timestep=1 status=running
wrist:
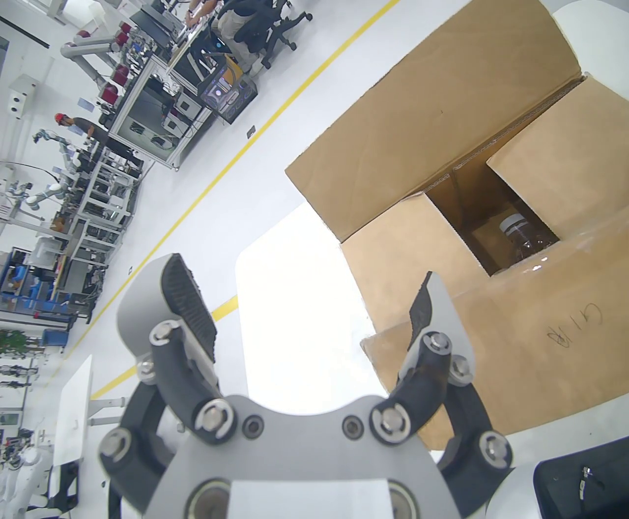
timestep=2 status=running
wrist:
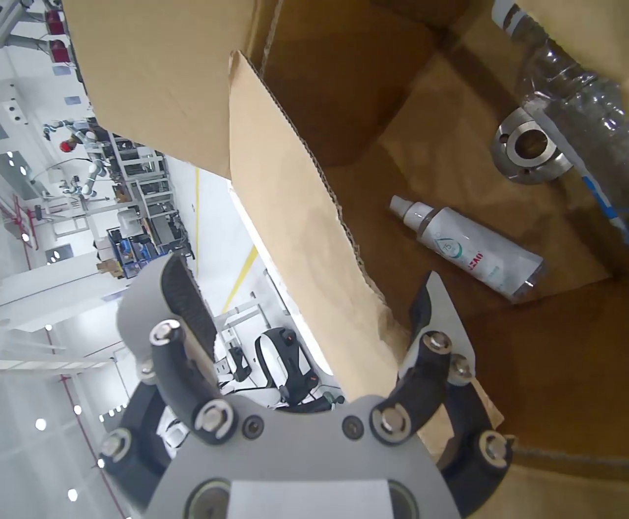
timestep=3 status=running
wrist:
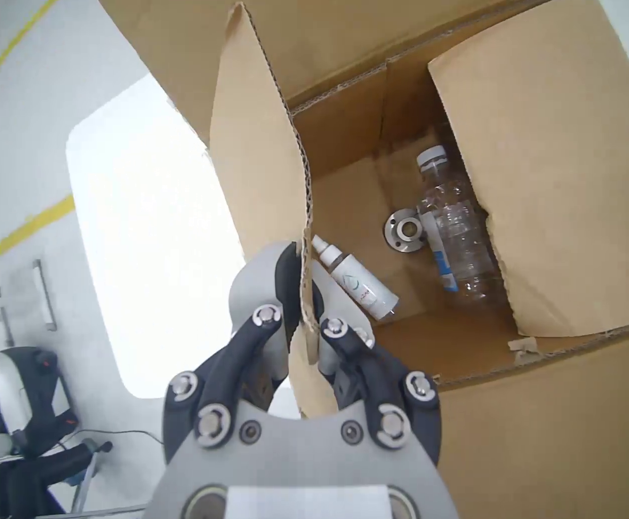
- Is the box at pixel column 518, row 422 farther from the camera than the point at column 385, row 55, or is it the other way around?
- The point at column 385, row 55
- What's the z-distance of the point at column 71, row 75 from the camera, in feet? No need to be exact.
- 4 ft
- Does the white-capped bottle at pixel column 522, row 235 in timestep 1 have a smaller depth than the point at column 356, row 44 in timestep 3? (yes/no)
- No
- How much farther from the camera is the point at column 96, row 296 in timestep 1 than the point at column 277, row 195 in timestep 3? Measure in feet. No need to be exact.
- 13 ft
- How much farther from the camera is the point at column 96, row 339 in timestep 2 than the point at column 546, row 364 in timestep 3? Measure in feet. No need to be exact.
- 19 ft
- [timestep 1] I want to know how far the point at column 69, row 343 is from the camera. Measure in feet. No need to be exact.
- 16 ft
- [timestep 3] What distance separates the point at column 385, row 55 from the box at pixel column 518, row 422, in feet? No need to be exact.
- 1 ft
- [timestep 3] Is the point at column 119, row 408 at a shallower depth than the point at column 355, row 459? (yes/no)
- No
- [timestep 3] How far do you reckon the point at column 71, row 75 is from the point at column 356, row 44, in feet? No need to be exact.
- 7 ft
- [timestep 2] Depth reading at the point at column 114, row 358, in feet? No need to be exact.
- 20 ft
